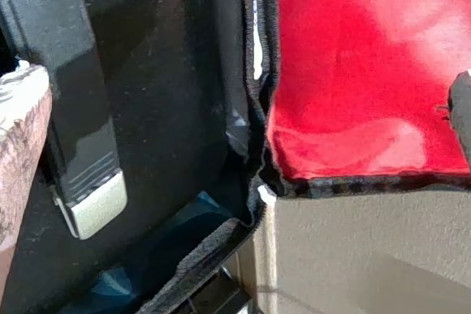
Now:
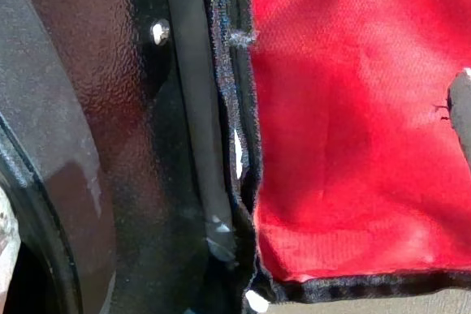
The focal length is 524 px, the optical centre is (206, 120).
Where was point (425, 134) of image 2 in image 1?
[432, 67]
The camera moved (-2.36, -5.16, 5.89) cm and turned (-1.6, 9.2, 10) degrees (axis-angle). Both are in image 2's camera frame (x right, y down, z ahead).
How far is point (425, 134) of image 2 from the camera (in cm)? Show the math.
Match in image 1: (432, 67)
Lens distortion: small
Without the rotation = (432, 67) rotated by (1.6, -9.2, -10) degrees = (326, 26)
Disparity in y = 26 - 134 = -108 px
Pixels from centre = 26 - 120 = -94 px
Depth = (focal length * move down - pixels from centre * move ahead) / disparity = (524 * (-5.16) - (-94) * 5.89) / (-108) = (-2703.84 - (-553.66)) / (-108) = -2150.18 / (-108) = 19.9 cm
